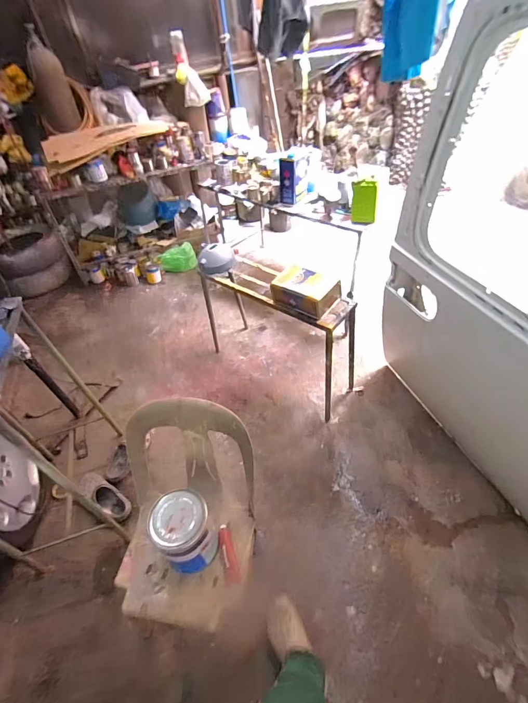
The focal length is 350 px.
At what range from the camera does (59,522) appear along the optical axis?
151.8 cm

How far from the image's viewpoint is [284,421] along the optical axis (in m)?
1.786

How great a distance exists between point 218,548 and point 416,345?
1338 mm

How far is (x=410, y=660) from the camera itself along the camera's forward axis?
114.3 centimetres

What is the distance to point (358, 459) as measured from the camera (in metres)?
1.594

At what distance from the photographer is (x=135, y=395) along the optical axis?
1907 mm

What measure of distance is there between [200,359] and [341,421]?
88.4 centimetres

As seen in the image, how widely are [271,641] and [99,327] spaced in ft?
6.665

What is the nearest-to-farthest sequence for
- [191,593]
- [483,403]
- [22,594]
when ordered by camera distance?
1. [191,593]
2. [22,594]
3. [483,403]

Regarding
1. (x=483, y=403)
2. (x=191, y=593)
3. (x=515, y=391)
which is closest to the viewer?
(x=191, y=593)

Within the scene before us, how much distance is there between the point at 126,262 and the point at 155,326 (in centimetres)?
70.0

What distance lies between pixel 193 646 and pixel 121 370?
1.389 meters

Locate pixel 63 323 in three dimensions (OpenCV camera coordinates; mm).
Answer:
(-1388, -196, 2455)

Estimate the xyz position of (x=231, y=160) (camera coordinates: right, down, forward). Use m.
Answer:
(-0.196, -1.136, 2.103)

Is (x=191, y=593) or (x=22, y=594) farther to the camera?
(x=22, y=594)

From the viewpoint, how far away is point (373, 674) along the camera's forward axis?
3.704 feet

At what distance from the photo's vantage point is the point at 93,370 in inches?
82.01

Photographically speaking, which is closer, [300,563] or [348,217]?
[300,563]

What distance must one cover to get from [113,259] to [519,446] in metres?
2.760

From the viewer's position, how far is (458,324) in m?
1.629

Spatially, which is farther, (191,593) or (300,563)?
(300,563)

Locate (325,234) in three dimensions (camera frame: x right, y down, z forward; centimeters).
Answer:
(47.3, -90.9, 274.9)

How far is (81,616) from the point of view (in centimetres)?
128.7
